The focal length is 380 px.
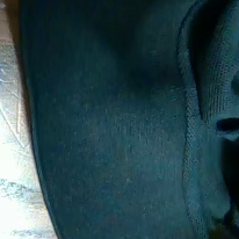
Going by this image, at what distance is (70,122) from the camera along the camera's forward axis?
0.123 m

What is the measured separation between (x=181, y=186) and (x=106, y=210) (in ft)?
0.099

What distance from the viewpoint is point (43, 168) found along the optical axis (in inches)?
5.15

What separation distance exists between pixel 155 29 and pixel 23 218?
0.274ft

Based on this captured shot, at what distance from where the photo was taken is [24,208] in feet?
0.454

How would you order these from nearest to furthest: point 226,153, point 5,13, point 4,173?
1. point 5,13
2. point 4,173
3. point 226,153

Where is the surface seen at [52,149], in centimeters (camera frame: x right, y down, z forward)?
(-2.3, 1.0, 12.7)

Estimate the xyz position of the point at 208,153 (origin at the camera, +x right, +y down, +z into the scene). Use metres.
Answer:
(0.032, 0.012, 0.146)

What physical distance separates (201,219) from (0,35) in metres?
0.108

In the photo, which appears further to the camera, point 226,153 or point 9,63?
point 226,153

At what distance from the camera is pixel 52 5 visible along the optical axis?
0.105m

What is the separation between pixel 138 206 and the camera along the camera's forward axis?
0.148 metres

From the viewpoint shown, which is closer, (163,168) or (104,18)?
(104,18)

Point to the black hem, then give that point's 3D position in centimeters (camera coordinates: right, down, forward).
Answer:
(147, 74), at (0.8, -1.4, 12.3)

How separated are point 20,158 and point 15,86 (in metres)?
0.027

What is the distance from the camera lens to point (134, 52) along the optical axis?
0.118m

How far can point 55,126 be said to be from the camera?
12.3cm

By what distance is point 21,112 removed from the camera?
12.1 cm
